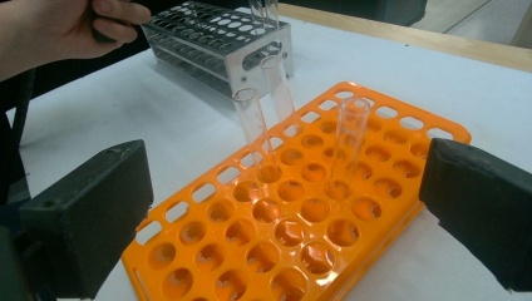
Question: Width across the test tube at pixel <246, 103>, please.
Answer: 14 mm

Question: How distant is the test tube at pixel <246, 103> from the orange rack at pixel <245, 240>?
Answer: 85 mm

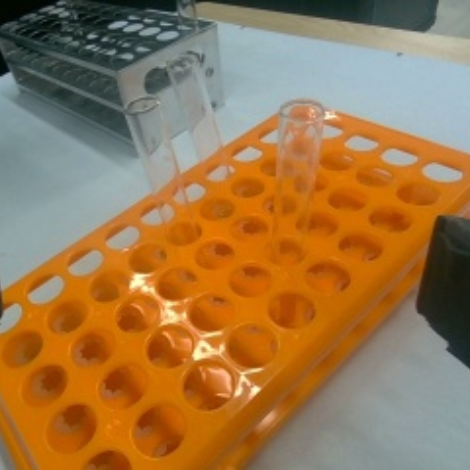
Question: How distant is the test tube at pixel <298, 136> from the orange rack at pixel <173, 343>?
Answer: 92 mm

